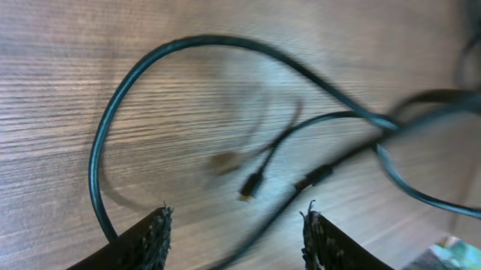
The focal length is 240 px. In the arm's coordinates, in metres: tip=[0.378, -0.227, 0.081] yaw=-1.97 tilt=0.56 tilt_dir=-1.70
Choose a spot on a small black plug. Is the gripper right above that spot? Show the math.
Small black plug: at (248, 191)
Going straight down, the gripper lands at: (171, 147)
Offset right in the image ≈ 0.067 m
Offset up in the image ≈ -0.056 m
Image right, in the arm's axes = (cos(yaw), sin(yaw)) = (cos(-1.97), sin(-1.97)) = (-0.389, -0.921)
Image up, in the arm's axes = (-sin(yaw), cos(yaw)) = (0.921, -0.389)
Move = offset right * image right + offset up * image up = 0.067 * (-0.389, -0.921) + (-0.056) * (0.921, -0.389) = (-0.078, -0.040) m
Goal = tip + move = (0.378, -0.227) + (-0.078, -0.040) = (0.300, -0.267) m
Length of the move = sqrt((-0.078)^2 + (-0.040)^2) = 0.088 m
Lined up (within 0.02 m)? 0.088 >= 0.02, so no
